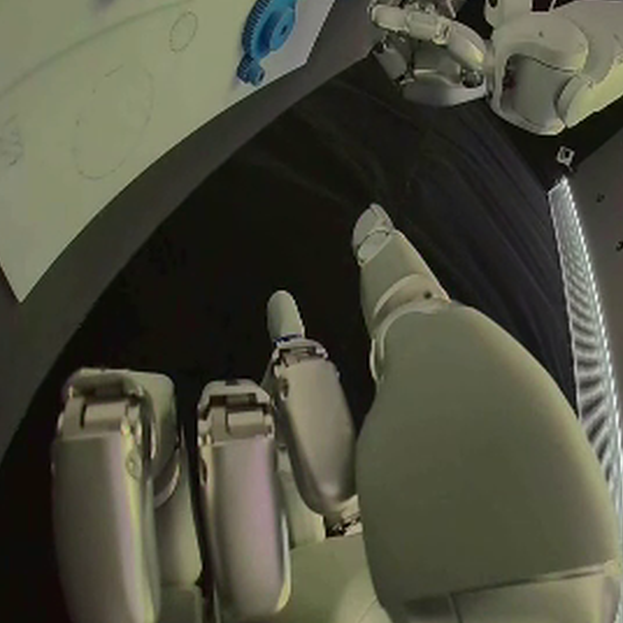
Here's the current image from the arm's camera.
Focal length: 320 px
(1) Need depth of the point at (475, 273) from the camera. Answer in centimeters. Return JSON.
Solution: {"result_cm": 123}
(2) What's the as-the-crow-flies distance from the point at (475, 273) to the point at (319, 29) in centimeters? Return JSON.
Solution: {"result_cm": 113}
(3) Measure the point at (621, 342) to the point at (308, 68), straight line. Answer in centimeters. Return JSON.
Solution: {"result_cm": 189}
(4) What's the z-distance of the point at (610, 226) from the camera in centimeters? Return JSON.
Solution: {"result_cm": 158}
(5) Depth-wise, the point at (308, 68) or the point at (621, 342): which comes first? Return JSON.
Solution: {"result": "point at (308, 68)"}
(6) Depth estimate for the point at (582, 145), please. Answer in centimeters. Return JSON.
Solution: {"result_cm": 212}
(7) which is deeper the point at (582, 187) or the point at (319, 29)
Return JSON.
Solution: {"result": "point at (582, 187)"}
